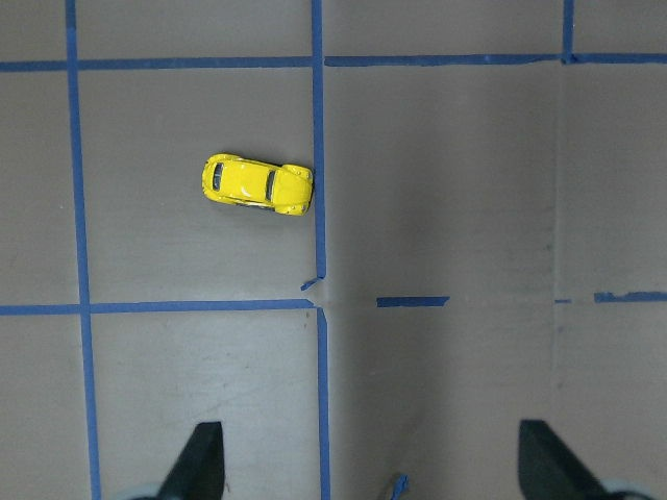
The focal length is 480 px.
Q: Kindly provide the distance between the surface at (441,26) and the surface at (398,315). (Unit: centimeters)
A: It's about 29.2 centimeters.
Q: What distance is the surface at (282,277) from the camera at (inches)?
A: 19.5 inches, roughly.
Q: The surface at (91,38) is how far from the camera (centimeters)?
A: 47.4 centimeters from the camera.
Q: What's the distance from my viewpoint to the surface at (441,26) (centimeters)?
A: Looks like 47.6 centimeters.
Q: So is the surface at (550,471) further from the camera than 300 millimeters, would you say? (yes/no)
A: no
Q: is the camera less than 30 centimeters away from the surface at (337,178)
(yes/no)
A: no
